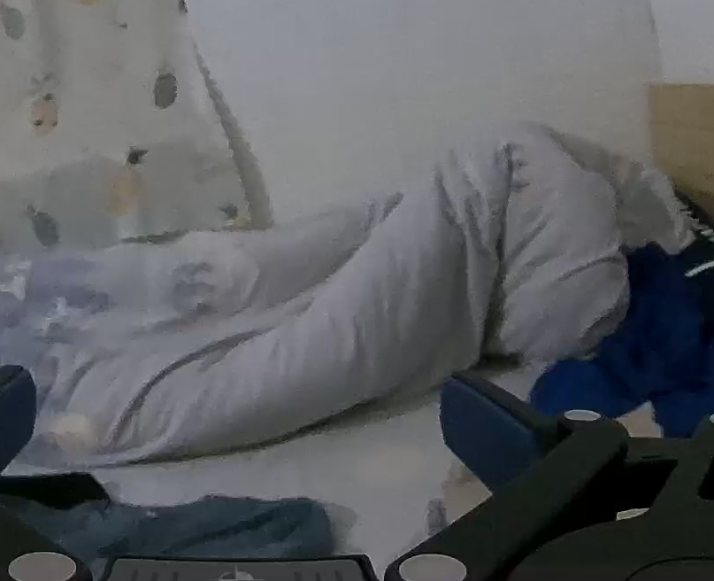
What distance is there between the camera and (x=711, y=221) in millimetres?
1182

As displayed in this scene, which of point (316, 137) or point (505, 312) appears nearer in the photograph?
point (505, 312)

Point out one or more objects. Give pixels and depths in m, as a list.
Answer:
- bright blue cloth [643, 359]: 0.916 m
- blue garment [211, 527]: 0.768 m
- pineapple curtain [16, 22]: 1.395 m
- rumpled pale-blue duvet [289, 332]: 0.985 m

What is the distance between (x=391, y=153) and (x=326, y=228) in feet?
1.053

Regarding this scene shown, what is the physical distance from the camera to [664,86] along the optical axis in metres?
1.300

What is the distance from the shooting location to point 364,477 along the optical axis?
86.2cm

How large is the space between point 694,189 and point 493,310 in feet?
1.956

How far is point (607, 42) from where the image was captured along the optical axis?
135.7cm

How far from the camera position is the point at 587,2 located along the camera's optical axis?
1333 millimetres

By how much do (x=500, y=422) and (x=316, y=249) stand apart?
107.4cm

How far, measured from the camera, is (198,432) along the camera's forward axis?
0.947 m

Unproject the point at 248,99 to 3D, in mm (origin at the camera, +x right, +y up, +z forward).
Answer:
(-235, 421, 1419)

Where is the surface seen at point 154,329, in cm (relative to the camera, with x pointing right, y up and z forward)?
(-34.3, -7.0, 110.4)

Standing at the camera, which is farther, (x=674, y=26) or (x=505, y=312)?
(x=674, y=26)

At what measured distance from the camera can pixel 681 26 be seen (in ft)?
3.960

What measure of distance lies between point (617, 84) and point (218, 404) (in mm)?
1098

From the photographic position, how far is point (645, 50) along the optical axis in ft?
4.462

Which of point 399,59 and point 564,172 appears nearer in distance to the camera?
point 564,172
